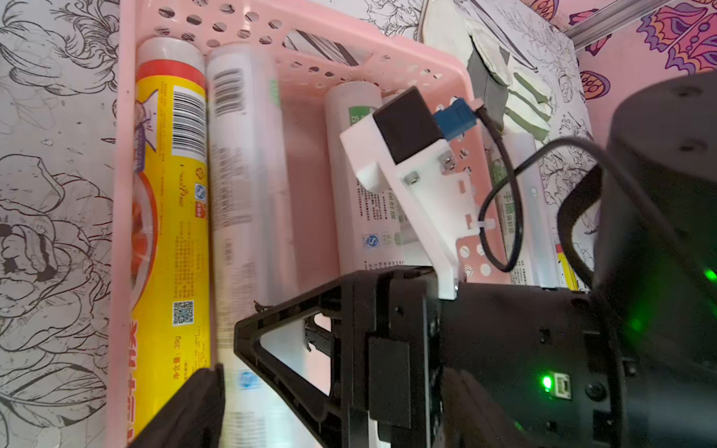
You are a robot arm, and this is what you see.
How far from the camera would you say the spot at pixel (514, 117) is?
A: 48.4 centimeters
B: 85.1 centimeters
A
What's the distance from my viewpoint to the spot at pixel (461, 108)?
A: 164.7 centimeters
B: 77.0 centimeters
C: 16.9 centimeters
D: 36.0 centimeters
C
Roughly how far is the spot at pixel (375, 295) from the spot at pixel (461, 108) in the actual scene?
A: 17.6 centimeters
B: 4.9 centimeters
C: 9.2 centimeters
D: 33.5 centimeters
C
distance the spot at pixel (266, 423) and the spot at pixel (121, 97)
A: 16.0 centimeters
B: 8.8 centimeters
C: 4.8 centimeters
A
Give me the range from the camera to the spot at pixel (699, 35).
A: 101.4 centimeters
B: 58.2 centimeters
B
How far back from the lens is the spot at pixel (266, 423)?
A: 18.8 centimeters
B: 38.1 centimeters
A
